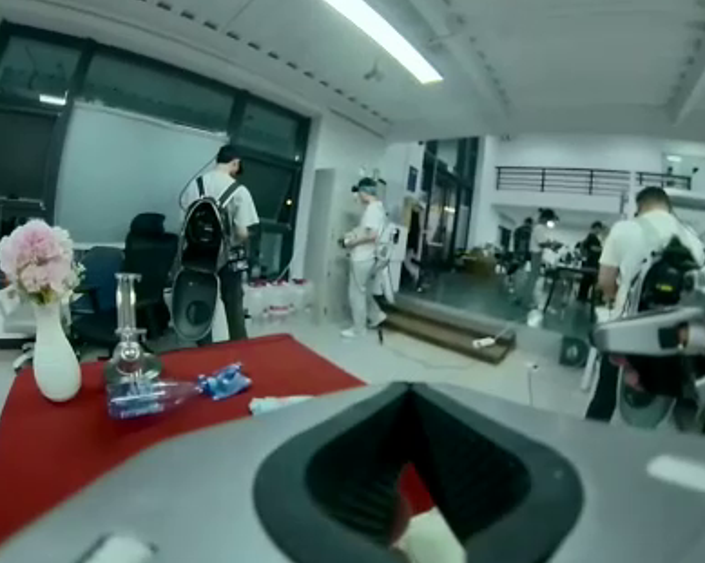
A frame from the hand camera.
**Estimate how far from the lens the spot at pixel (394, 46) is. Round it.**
About 1.5 metres.

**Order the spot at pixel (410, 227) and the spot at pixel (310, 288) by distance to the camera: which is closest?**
The spot at pixel (310, 288).

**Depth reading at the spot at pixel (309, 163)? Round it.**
About 3.2 metres.

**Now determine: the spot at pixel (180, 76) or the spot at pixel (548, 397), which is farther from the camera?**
The spot at pixel (180, 76).

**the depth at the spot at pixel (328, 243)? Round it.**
About 3.0 metres.

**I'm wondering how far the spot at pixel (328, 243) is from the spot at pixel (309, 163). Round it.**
About 1.1 metres.

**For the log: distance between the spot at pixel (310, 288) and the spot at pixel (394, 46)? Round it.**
About 2.6 metres.

